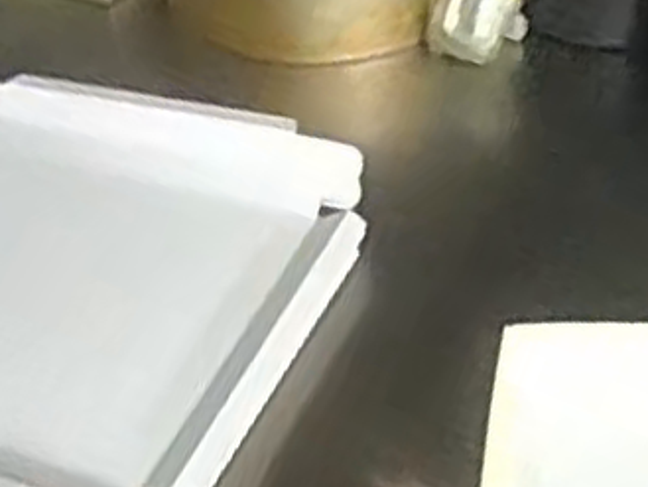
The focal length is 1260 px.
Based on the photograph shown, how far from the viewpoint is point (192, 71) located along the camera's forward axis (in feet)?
3.202

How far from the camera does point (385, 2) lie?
877 millimetres

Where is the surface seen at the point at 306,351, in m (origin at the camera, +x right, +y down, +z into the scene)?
(-0.010, 0.059, 0.688)

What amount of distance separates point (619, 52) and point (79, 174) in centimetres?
37.7

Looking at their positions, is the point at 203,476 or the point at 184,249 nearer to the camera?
the point at 203,476

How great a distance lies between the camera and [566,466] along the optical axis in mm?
585

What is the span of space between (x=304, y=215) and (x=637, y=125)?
263 millimetres

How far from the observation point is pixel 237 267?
736mm

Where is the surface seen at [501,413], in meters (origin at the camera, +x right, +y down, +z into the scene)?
(0.083, 0.080, 0.594)

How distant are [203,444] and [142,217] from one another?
21.0 centimetres

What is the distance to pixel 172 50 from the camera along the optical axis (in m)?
0.981

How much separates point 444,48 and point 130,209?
0.247 metres

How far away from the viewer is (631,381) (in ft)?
2.029

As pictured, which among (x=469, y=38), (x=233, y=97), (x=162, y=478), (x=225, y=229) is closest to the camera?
(x=162, y=478)

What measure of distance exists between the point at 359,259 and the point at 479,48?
207 mm

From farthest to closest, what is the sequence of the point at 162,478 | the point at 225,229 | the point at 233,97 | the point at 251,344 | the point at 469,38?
the point at 233,97
the point at 469,38
the point at 225,229
the point at 251,344
the point at 162,478

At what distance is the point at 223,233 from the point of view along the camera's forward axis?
752 millimetres

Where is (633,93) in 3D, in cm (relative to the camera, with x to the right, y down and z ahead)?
(20.7, -10.0, 86.6)

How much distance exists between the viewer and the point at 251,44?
898 millimetres

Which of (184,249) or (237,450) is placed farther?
(184,249)

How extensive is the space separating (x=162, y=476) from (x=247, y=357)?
0.083 meters

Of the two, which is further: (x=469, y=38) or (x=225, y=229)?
(x=469, y=38)

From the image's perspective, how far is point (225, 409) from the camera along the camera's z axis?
0.621 meters
